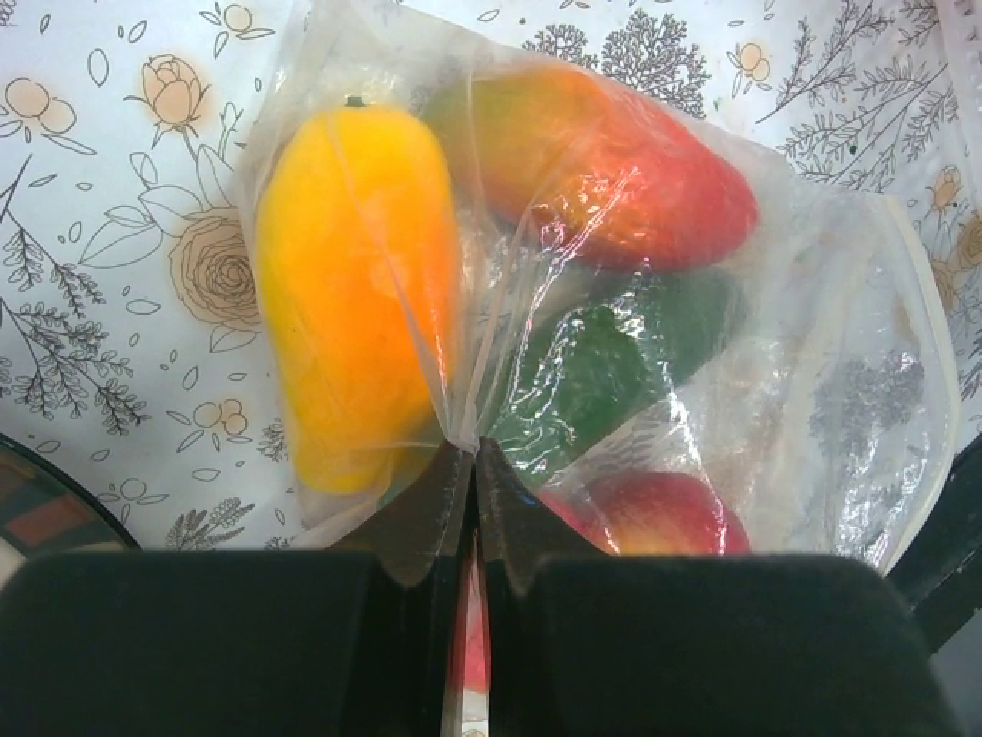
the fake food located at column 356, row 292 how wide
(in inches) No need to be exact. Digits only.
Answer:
2
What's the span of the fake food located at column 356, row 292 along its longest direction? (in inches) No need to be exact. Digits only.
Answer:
4
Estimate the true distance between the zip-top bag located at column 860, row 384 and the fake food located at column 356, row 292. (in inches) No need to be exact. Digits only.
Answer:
11
